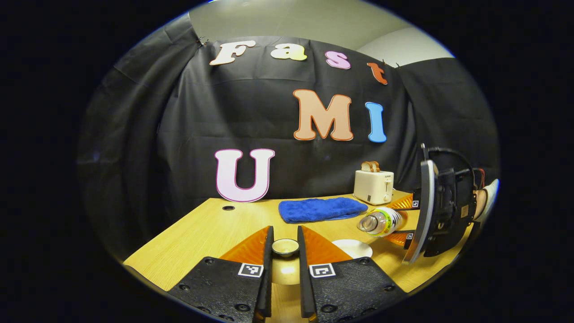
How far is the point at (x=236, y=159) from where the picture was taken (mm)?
The camera is 719 mm from the point at (x=236, y=159).
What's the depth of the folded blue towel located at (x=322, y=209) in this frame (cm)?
49.0 cm, roughly.
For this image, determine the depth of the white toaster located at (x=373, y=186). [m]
0.575 m from the camera.
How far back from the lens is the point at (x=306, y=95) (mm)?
It's 706 mm away.
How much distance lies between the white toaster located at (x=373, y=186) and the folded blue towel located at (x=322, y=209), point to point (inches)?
About 11.6 in apart.
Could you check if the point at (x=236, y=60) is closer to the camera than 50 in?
yes
